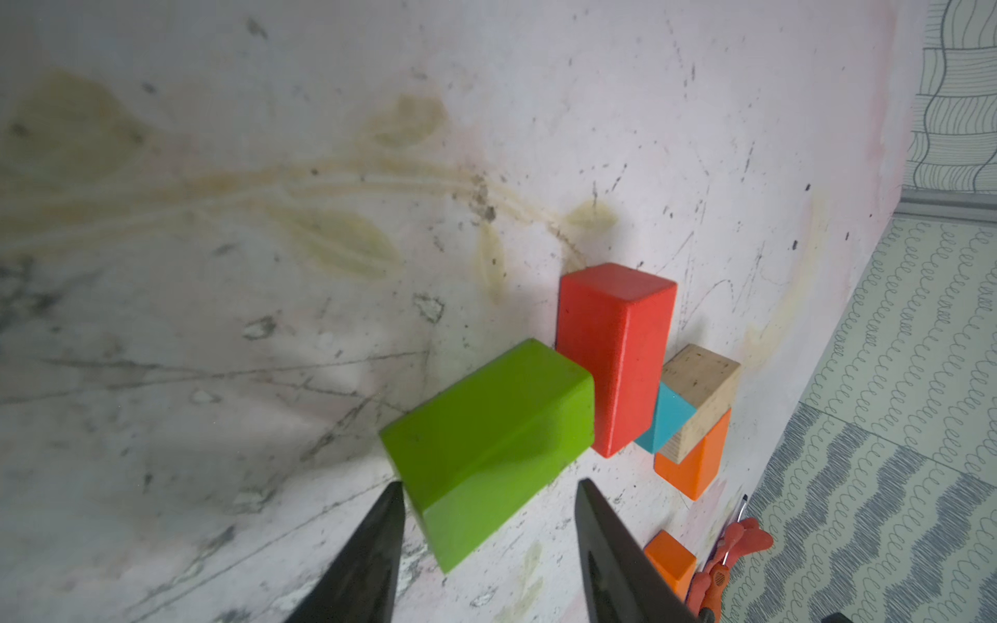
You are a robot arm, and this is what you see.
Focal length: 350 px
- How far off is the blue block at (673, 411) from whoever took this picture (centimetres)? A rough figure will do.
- About 16 centimetres
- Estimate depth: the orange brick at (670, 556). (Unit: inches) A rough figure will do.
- About 11 inches
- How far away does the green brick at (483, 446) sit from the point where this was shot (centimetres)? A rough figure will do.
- About 9 centimetres
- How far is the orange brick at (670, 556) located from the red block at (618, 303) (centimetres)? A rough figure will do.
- About 28 centimetres
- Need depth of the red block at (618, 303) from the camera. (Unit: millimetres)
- About 110 millimetres
